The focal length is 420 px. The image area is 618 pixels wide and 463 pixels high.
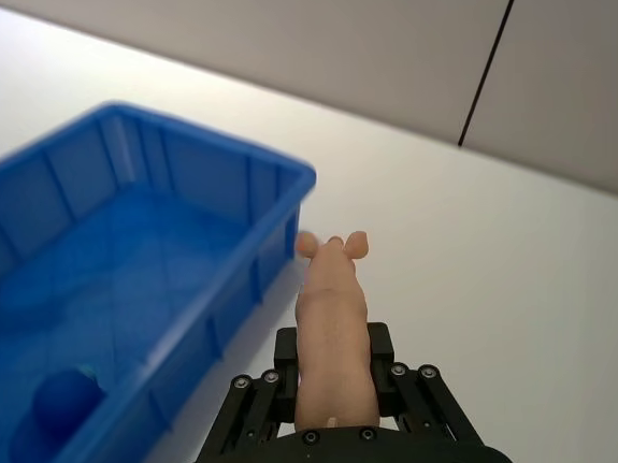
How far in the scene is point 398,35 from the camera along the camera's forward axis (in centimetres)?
43.0

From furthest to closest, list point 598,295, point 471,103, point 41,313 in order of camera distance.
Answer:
point 471,103
point 598,295
point 41,313

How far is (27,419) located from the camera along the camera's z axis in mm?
197

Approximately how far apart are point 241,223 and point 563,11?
0.329m

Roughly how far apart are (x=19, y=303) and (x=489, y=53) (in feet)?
1.438

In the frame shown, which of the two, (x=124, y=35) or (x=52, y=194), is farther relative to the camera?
(x=124, y=35)

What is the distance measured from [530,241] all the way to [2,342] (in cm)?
39.1

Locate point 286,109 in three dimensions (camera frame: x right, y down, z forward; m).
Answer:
(-0.026, -0.142, 0.493)

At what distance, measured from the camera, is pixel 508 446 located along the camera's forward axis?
232 millimetres

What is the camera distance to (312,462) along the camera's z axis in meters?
0.102

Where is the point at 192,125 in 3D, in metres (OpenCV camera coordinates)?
(-0.085, -0.078, 0.313)

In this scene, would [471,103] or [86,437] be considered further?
[471,103]

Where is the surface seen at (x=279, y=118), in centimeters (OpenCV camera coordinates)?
(-3.2, -12.7, 47.6)

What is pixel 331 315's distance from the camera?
0.512 ft

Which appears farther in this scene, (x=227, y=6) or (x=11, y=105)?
(x=227, y=6)

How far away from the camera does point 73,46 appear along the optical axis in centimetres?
56.3

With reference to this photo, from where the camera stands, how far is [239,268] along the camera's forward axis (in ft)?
0.733

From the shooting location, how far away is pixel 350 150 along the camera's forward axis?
43.9 cm

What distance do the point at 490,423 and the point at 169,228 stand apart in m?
0.260

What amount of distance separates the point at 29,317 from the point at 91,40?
1.518 ft

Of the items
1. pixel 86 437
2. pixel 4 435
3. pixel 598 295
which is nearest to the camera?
pixel 86 437

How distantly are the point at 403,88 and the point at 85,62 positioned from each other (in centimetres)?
39.4

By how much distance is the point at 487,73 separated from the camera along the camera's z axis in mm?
414
